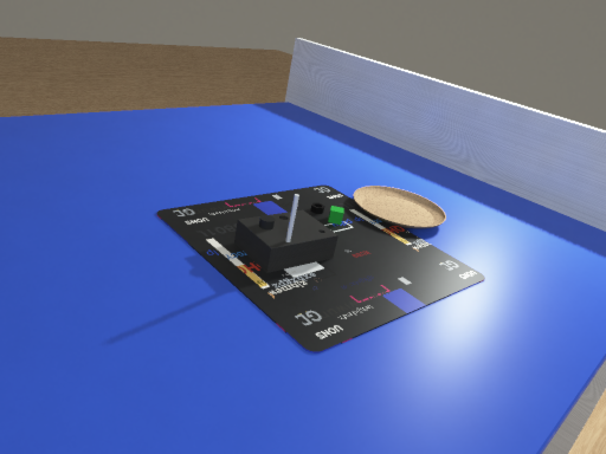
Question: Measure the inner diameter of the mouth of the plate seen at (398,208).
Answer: approx. 0.153 meters

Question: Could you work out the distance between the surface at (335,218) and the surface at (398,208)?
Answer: approx. 0.149 meters

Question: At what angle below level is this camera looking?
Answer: approx. 26 deg

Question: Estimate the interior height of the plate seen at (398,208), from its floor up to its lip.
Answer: approx. 0.011 meters

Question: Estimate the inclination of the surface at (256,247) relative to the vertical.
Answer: approx. 0 deg

